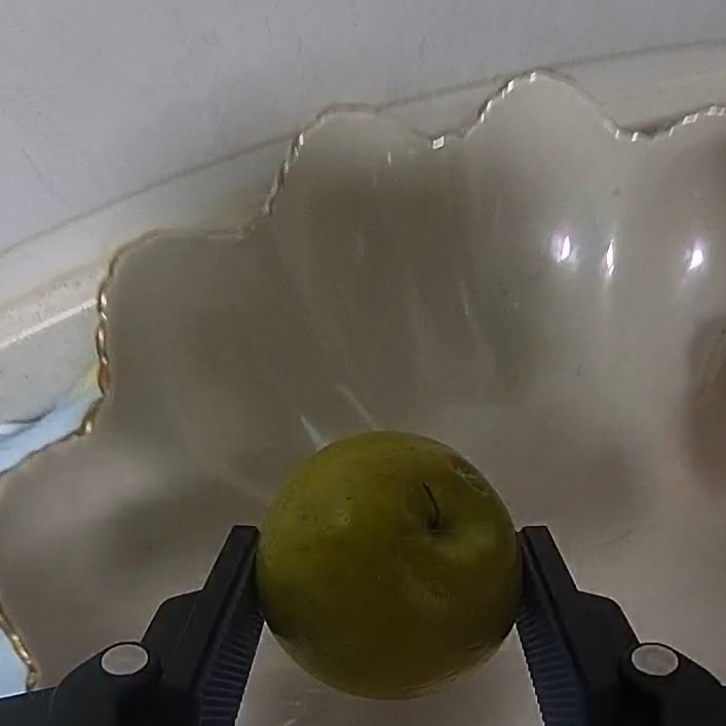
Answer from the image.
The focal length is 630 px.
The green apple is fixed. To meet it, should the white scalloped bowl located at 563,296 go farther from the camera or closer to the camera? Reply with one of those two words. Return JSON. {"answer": "closer"}
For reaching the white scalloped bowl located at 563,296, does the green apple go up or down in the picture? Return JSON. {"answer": "up"}
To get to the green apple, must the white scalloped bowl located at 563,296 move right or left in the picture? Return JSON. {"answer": "left"}
